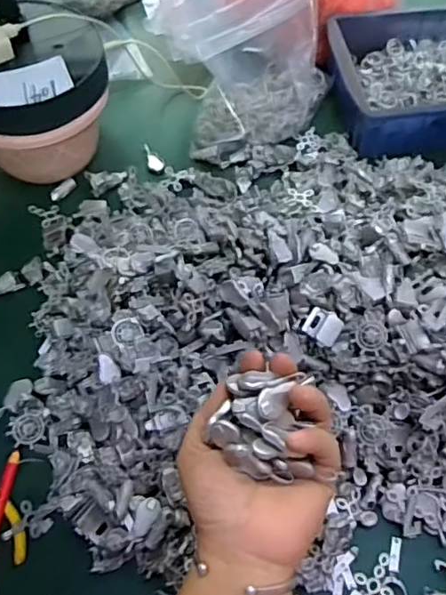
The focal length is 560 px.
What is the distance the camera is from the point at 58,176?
2.006ft

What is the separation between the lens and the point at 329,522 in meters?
0.418

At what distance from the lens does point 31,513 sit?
1.416ft

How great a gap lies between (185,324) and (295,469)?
7.19 inches

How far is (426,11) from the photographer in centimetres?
68.3

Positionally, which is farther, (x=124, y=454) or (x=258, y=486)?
(x=124, y=454)

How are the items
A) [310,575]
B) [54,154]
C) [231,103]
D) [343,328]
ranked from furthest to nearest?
1. [231,103]
2. [54,154]
3. [343,328]
4. [310,575]

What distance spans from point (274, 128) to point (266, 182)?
73 mm

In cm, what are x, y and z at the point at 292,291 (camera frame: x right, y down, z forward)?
(5.9, -0.5, 47.0)

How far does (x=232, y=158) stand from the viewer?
0.646 metres

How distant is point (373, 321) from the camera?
0.455 metres

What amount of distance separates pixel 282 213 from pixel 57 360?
239mm

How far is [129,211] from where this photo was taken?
597 millimetres

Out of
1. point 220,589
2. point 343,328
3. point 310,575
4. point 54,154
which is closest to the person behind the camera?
point 220,589

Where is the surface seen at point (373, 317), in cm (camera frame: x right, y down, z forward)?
(12.4, 1.7, 45.9)

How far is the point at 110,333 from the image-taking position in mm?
464

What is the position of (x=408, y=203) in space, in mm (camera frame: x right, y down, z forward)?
(175, -89, 531)

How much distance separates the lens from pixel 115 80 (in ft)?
2.285

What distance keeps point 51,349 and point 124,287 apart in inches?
3.36

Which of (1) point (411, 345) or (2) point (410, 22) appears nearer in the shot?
(1) point (411, 345)

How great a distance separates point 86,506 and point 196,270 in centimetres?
20.5

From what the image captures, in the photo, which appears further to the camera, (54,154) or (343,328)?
(54,154)

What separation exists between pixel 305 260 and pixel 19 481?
29.7cm
